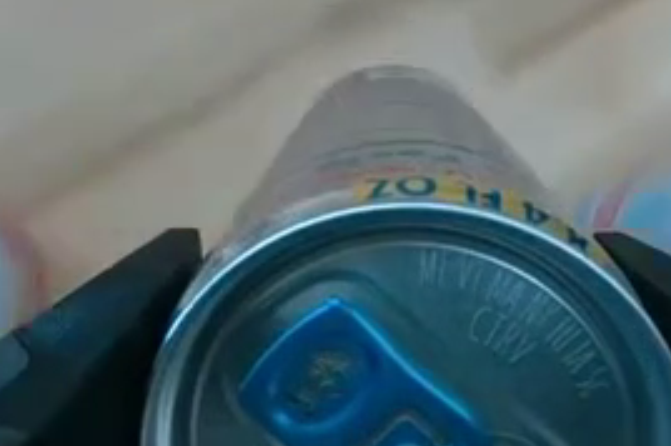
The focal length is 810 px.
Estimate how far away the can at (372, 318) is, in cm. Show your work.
Real size ≈ 4.5 cm
Edge pixels: (174, 318), (647, 318)
Apparent size = 647 − 174 = 473 px
Distance from the camera = focal length × real size ÷ apparent size = 810 × 4.5 ÷ 473 = 7.7 cm
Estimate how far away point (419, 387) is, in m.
0.076
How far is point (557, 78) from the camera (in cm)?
37.5
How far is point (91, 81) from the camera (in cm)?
33.5
